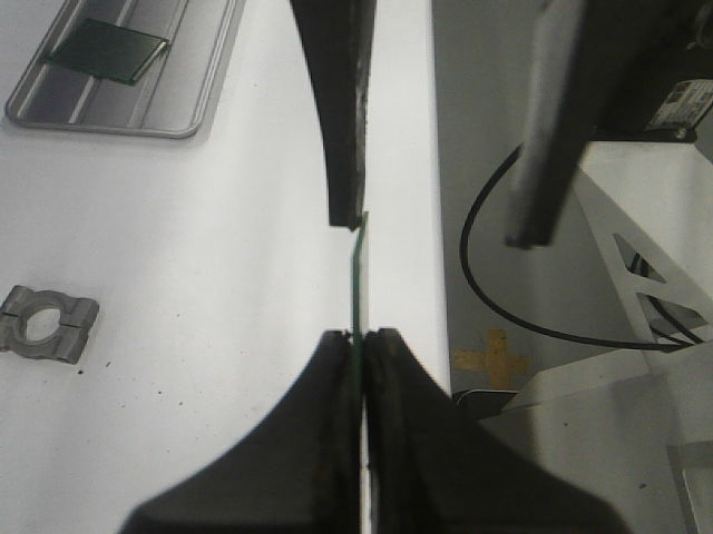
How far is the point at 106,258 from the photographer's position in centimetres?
35.9

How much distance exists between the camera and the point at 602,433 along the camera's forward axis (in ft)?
1.993

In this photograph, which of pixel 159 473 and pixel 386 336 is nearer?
pixel 386 336

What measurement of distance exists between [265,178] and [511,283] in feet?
3.097

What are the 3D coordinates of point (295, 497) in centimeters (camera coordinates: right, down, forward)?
(-0.7, 2.8, 5.9)

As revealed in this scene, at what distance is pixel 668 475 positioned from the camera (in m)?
0.510

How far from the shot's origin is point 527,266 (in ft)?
4.139

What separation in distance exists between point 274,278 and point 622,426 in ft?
1.444

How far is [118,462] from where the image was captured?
0.293 meters

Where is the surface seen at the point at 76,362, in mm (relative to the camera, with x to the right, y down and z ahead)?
(-163, 69, 319)

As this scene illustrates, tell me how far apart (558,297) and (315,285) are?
0.994 meters

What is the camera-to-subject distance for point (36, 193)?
385 millimetres

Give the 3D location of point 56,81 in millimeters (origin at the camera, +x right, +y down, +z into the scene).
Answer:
(-241, -129, 442)

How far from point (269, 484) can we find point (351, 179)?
79 millimetres

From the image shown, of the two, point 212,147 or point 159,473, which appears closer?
point 159,473

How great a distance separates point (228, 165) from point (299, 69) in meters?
0.118

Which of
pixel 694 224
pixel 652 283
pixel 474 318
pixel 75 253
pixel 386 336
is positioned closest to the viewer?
pixel 386 336

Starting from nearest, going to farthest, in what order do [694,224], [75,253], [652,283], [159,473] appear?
[159,473]
[75,253]
[694,224]
[652,283]

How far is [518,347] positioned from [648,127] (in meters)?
0.792

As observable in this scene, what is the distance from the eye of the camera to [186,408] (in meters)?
0.309

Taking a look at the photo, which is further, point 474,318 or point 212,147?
point 474,318

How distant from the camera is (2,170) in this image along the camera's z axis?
0.394m

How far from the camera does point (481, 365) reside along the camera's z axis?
112.4cm
